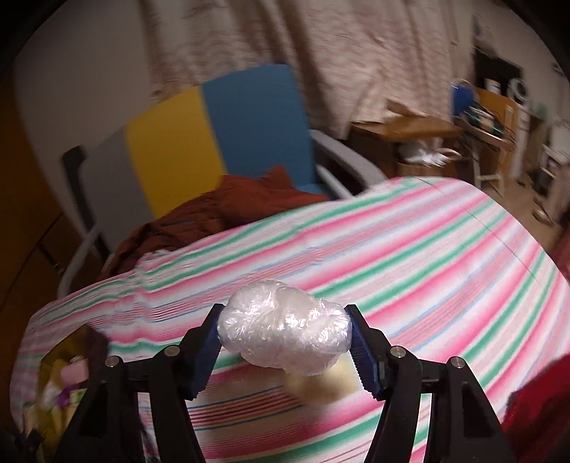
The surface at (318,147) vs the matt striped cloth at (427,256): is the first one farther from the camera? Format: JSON {"estimate": true}
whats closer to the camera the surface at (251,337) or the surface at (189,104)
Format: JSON {"estimate": "surface at (251,337)"}
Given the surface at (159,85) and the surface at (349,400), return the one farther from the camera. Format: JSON {"estimate": "surface at (159,85)"}
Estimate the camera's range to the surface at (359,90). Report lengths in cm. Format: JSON {"estimate_cm": 69.1}
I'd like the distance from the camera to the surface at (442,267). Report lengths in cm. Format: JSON {"estimate_cm": 26.7}
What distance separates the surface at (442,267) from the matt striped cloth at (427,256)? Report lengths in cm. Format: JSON {"estimate_cm": 2.8}
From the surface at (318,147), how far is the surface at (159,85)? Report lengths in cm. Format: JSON {"estimate_cm": 83.6}
